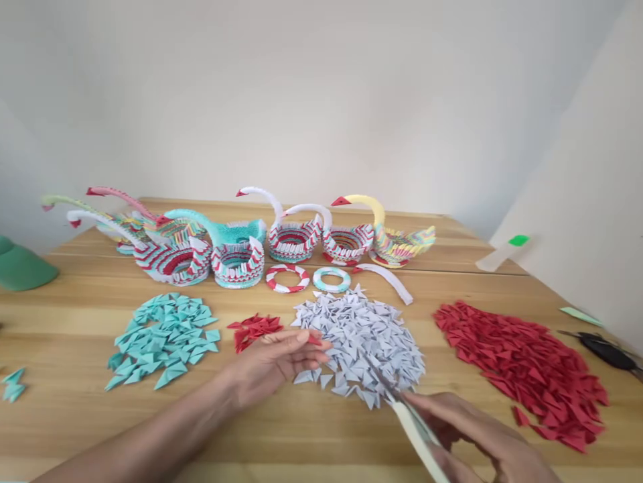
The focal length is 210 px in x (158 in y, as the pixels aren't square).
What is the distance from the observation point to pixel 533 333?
414 mm

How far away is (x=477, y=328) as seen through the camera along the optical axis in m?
0.426

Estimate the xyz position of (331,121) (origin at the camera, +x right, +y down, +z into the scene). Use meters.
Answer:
(0.025, -0.431, 0.575)

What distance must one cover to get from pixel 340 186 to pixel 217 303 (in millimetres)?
534

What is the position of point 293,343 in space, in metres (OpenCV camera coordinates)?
(-0.035, 0.164, 0.254)

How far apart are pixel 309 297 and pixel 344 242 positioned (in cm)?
22.3

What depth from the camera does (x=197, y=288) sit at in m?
0.418

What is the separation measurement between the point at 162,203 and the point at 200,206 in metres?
0.126

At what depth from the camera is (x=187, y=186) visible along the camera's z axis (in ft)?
2.100

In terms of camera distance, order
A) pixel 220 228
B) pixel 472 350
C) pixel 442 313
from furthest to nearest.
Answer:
pixel 220 228 > pixel 442 313 > pixel 472 350

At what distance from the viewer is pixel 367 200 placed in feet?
1.542

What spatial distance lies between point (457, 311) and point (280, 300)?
35.6 cm

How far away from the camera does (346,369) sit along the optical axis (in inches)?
12.66

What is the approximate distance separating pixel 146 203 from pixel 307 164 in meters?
0.585

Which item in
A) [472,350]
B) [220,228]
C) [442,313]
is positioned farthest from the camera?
[220,228]

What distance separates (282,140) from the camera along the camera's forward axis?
22.81 inches

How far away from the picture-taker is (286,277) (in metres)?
0.470

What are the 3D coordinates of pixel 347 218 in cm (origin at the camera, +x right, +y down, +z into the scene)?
(7.9, -10.0, 70.1)

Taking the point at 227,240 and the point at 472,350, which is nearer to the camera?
the point at 472,350

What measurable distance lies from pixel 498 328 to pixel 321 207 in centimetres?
43.5

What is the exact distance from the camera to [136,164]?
0.595 m

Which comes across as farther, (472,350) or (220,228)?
(220,228)

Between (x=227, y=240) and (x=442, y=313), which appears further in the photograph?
(x=227, y=240)
